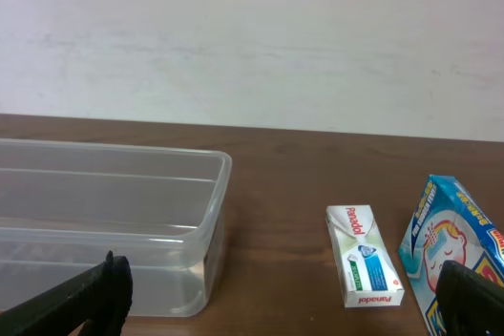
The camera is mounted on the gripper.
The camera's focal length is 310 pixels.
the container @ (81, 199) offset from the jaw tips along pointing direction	8.7 in
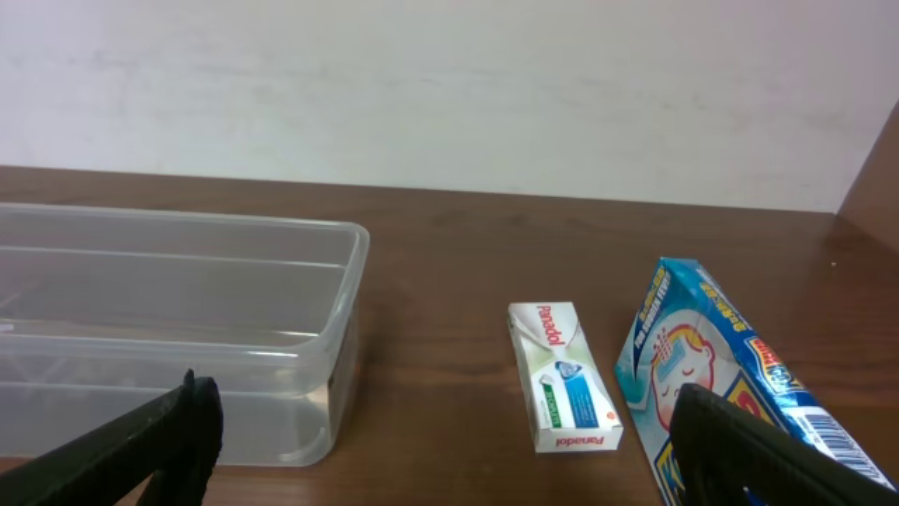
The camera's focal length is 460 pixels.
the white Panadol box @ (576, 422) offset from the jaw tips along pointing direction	5.2 in
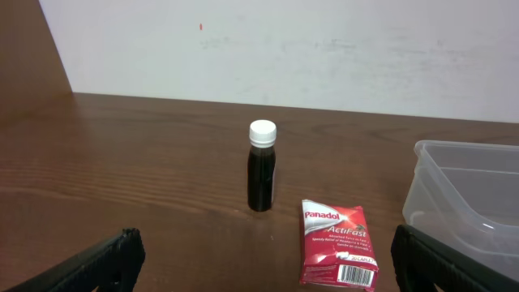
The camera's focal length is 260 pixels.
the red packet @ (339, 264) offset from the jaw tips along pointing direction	3.9 in
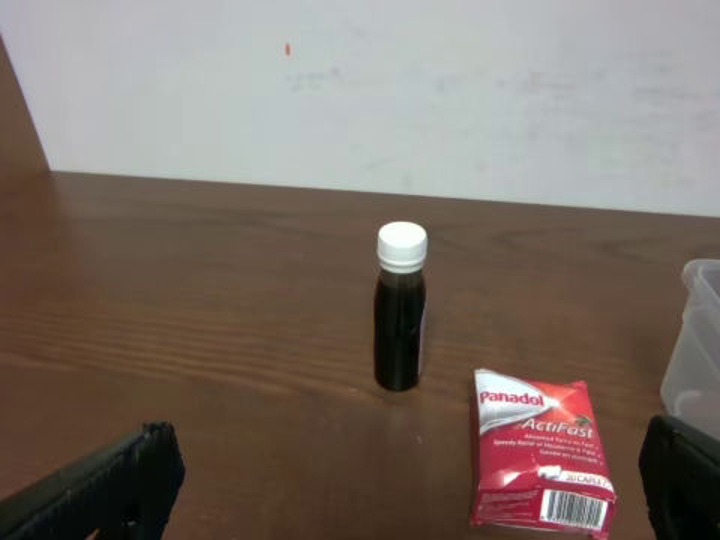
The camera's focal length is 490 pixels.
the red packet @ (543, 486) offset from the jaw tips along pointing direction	3.9 in
